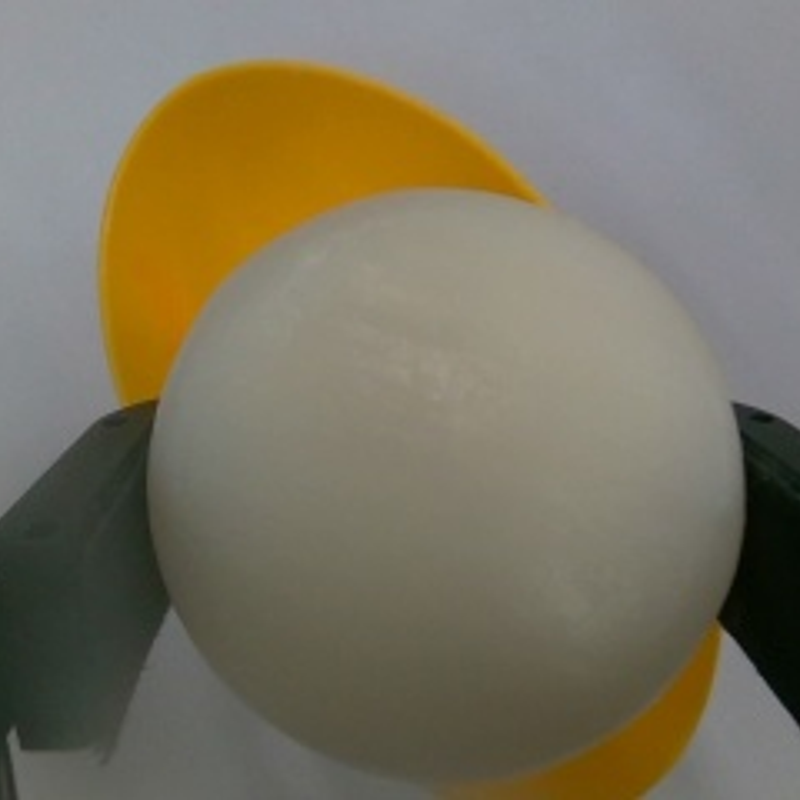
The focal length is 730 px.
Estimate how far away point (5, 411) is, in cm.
17.2
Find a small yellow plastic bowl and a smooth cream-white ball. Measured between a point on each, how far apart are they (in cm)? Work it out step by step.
Small yellow plastic bowl: at (275, 141), depth: about 12.9 cm
Smooth cream-white ball: at (448, 475), depth: about 6.8 cm
Offset in the image plane: about 5.8 cm
Depth offset = 12.9 - 6.8 = 6.1 cm
Distance = sqrt(offset in the image plane^2 + depth offset^2) = sqrt(5.8^2 + 6.1^2) = 8.4 cm
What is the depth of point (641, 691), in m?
0.072
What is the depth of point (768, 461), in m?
0.080
